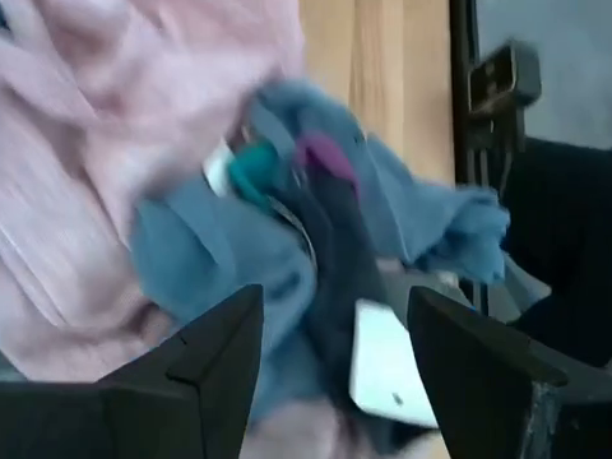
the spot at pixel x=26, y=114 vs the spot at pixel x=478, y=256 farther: the spot at pixel x=478, y=256
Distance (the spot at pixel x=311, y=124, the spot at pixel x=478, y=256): 11.9 centimeters
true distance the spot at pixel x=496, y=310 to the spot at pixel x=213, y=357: 29.8 centimeters
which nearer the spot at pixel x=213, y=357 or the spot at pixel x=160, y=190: the spot at pixel x=213, y=357
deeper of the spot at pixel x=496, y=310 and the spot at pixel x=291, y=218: the spot at pixel x=496, y=310
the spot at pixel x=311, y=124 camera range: 22.4 centimeters
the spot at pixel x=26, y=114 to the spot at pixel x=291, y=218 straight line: 12.4 centimeters
